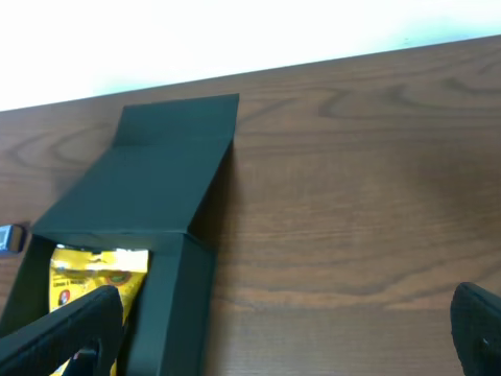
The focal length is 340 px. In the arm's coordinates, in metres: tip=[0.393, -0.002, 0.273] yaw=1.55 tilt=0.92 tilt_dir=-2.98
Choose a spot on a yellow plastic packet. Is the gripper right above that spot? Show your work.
Yellow plastic packet: at (84, 271)
Spot straight below the gripper: (346, 346)
Gap right in the picture ≈ -0.300 m
Gap up in the picture ≈ 0.079 m
Picture right, in the arm's axes = (cos(yaw), sin(yaw)) = (cos(1.55), sin(1.55)) = (0.021, 1.000)
Picture up, in the arm's axes = (-sin(yaw), cos(yaw)) = (-1.000, 0.021)
Move = gap right × picture right + gap up × picture up = -0.300 × (0.021, 1.000) + 0.079 × (-1.000, 0.021) = (-0.085, -0.298) m
New position = tip + move = (0.393, -0.002) + (-0.085, -0.298) = (0.308, -0.300) m
Distance to move = √((-0.085)² + (-0.298)²) = 0.310 m
Lined up (within 0.02 m)? 0.310 ≥ 0.02, so no
